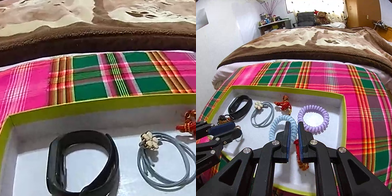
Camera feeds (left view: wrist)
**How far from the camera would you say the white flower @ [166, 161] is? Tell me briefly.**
I'd estimate 6.1 inches.

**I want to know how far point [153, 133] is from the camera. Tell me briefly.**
7.0 inches from the camera.

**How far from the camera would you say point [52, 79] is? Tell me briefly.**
The depth is 10.6 inches.

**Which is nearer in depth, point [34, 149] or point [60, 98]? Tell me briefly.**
Point [34, 149] is closer.

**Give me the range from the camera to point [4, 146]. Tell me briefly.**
Depth: 6.0 inches.

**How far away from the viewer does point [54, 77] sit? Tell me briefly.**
It's 10.7 inches away.

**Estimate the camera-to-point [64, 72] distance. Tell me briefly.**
11.0 inches, roughly.

